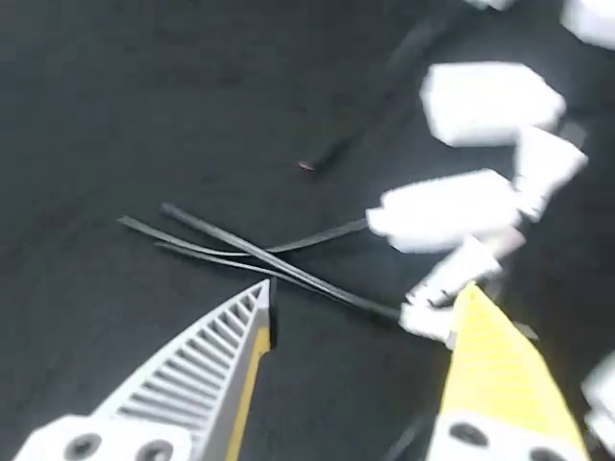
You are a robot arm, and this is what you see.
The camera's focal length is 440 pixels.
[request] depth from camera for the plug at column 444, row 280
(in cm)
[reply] It's 18.7 centimeters away.
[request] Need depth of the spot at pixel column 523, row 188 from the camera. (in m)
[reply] That's 0.195 meters.
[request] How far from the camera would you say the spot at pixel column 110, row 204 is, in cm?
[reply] The camera is 22.7 centimeters from the spot at pixel column 110, row 204.
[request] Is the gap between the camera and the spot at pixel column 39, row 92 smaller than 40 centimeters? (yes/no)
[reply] yes
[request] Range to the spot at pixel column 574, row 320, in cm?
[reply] It's roughly 18.8 centimeters from the lens.
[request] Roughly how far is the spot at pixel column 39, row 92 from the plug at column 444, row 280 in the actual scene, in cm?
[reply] Looks like 24.3 centimeters.
